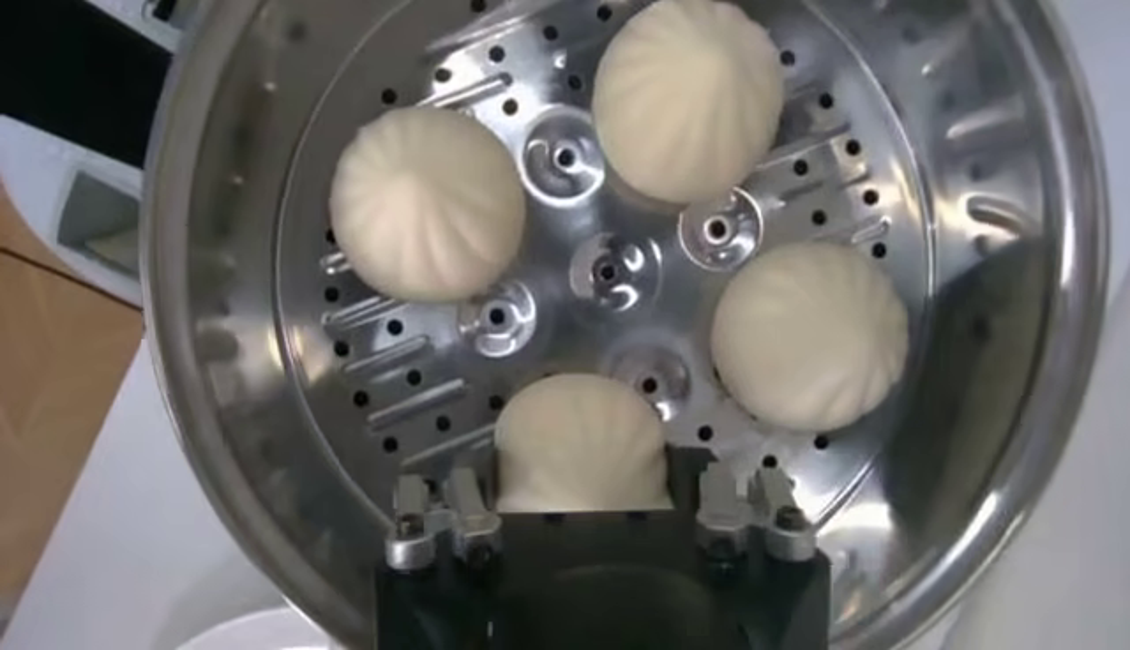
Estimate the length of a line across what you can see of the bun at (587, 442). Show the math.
Real size ≈ 6.7 cm
Endpoints: (495, 445), (664, 440)
Apparent size = √((664 − 495)² + (445 − 440)²) = 169 px
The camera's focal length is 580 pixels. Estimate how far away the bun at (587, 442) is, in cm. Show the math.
Depth = focal length × real size ÷ apparent size = 580 × 6.7 ÷ 169 = 23.0 cm
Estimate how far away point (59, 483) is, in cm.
104.3
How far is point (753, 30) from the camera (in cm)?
21.3
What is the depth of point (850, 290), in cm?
21.3
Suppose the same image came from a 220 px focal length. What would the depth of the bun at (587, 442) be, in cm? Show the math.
Depth = focal length × real size ÷ apparent size = 220 × 6.7 ÷ 169 = 8.7 cm
